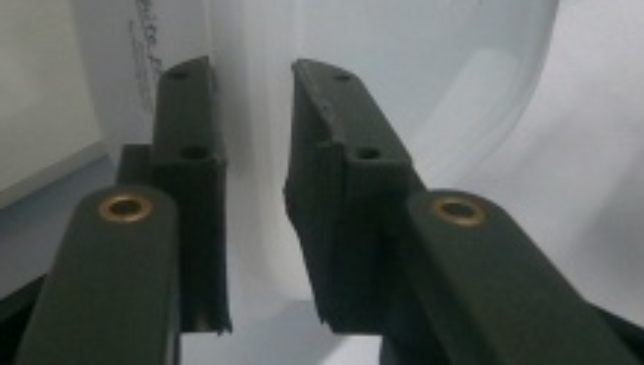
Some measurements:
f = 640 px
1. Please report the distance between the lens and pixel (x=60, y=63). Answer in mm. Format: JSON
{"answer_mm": 185}
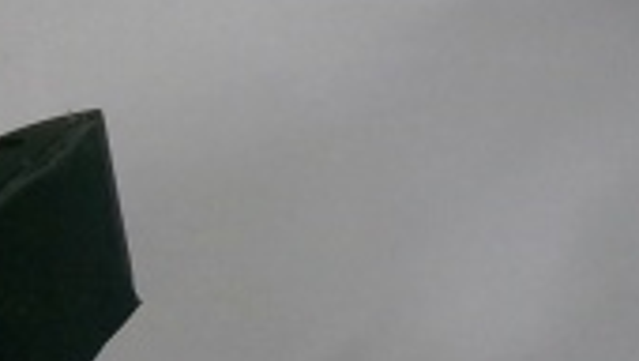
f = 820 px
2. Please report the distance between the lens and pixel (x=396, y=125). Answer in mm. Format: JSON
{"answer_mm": 168}
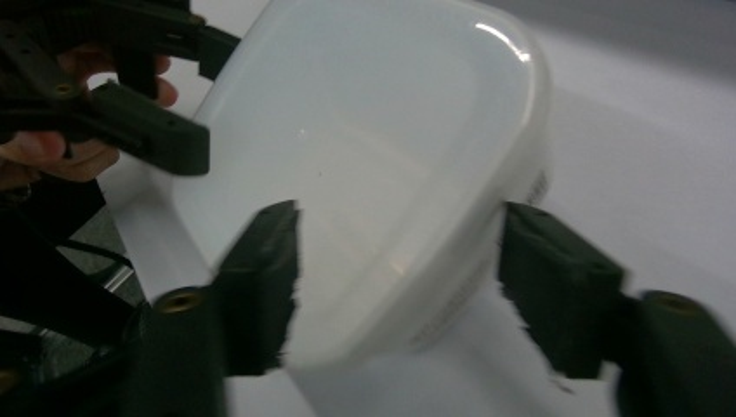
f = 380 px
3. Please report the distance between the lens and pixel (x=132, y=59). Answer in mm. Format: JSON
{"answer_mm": 214}
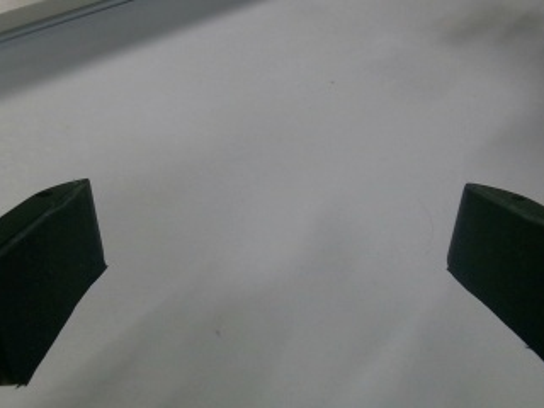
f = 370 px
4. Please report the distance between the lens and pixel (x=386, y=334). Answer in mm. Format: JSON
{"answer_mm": 135}
